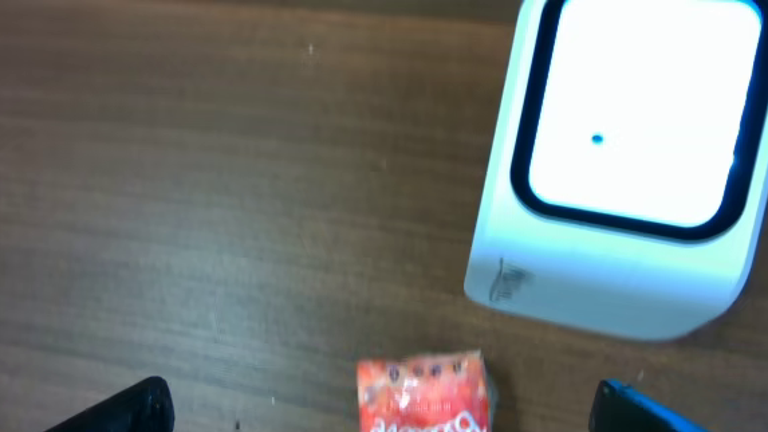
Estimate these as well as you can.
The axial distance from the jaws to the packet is 54 mm.
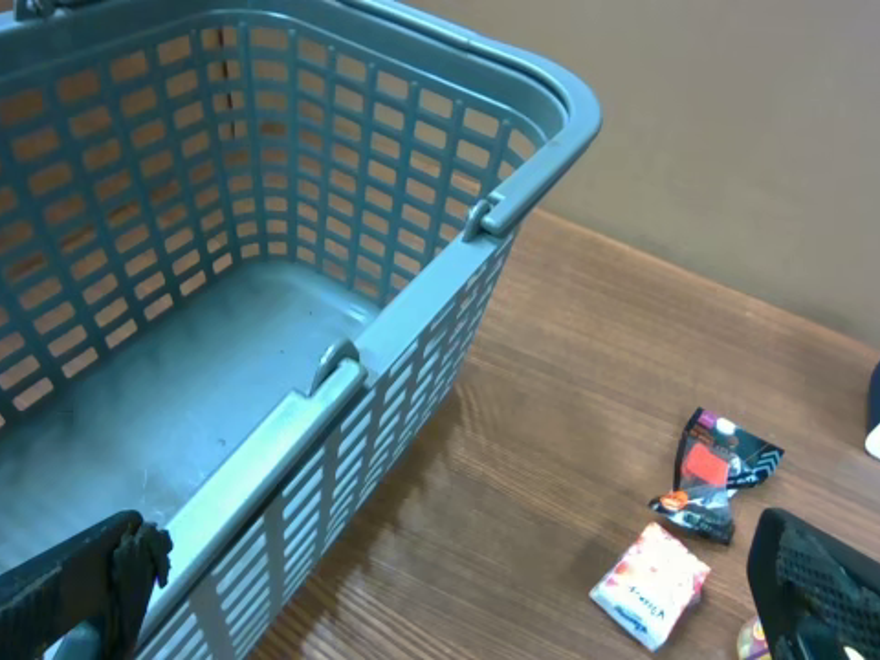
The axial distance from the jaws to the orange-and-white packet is 214 mm.
